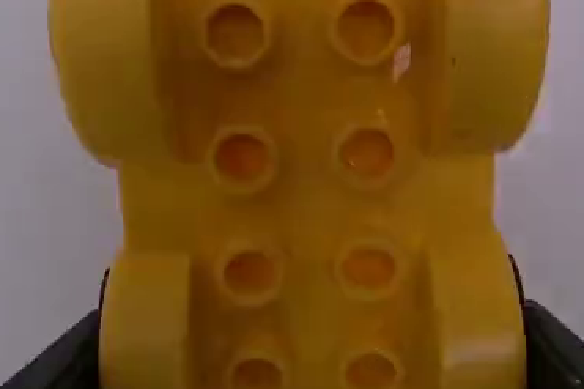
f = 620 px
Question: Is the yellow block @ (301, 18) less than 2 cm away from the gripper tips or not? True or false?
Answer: False

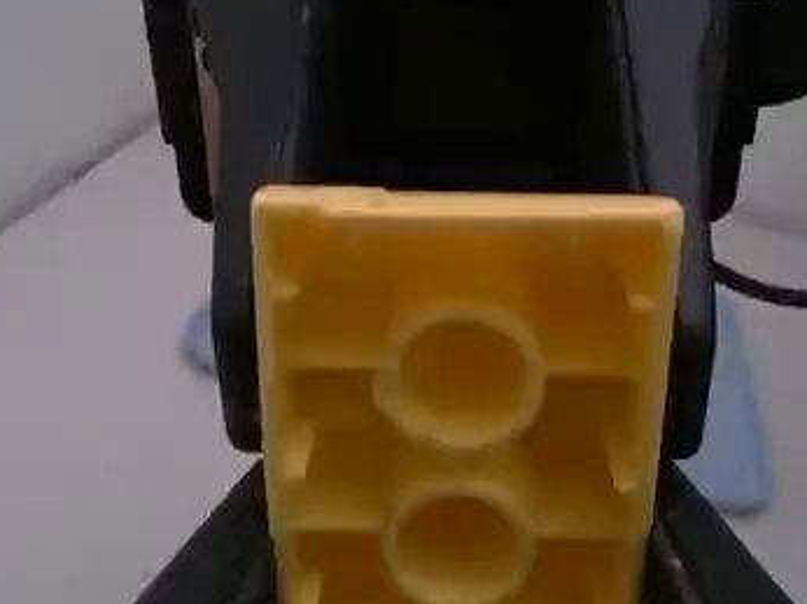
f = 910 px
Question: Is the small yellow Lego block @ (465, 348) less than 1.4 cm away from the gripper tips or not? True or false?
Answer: False

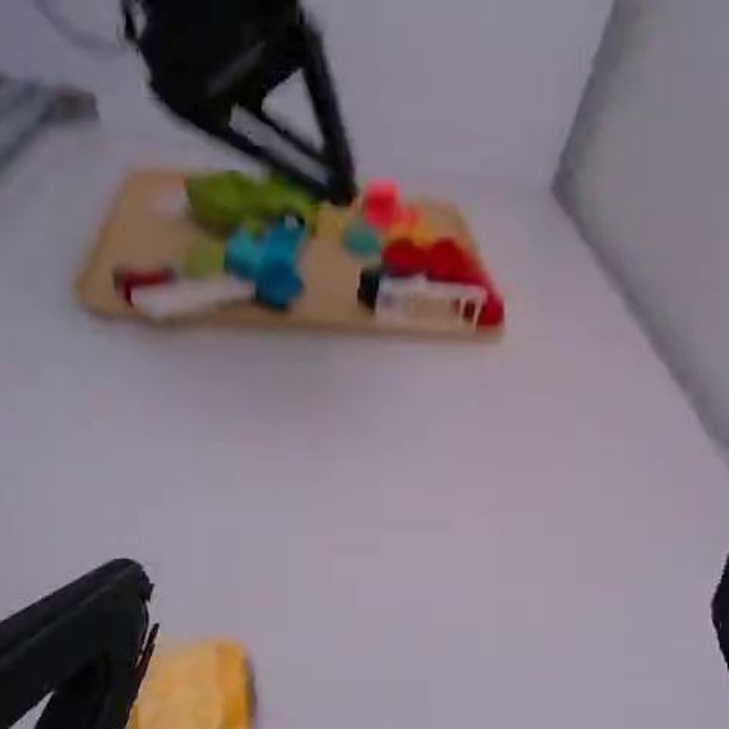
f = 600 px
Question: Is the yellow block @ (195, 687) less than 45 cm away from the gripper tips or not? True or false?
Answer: True

